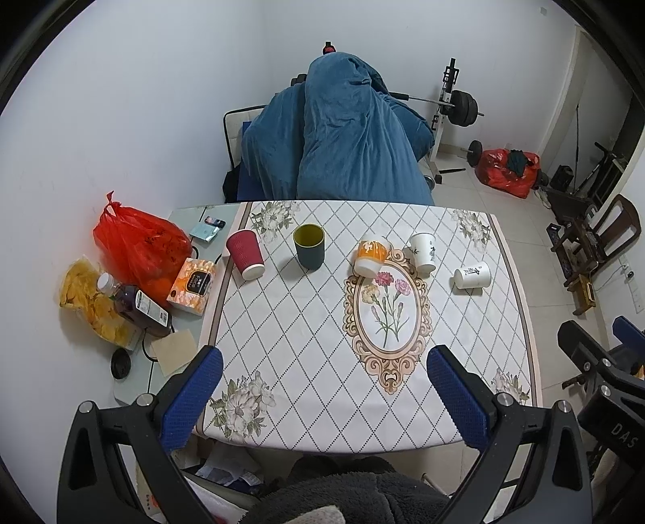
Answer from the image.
<question>Relative position in the image: is the red paper cup seen at x=245, y=254 right or left of the bottle?</question>
<answer>right</answer>
<question>Compared with the orange-white cup seen at x=369, y=257, which side is the red paper cup seen at x=245, y=254 on in the image, left or right?</question>
<answer>left</answer>
<question>Which horizontal direction does the white cup seen at x=423, y=252 take toward the bottle in this image, right or left?</question>
<answer>left</answer>
<question>To get to the red bag seen at x=137, y=246 in this view, which way must the orange-white cup seen at x=369, y=257 slide, left or right?</question>
<answer>left</answer>
<question>Left or right: which way does the tissue box seen at x=192, y=285 travel to reach the orange-white cup seen at x=369, y=257 in this shot?</question>
<answer>right</answer>
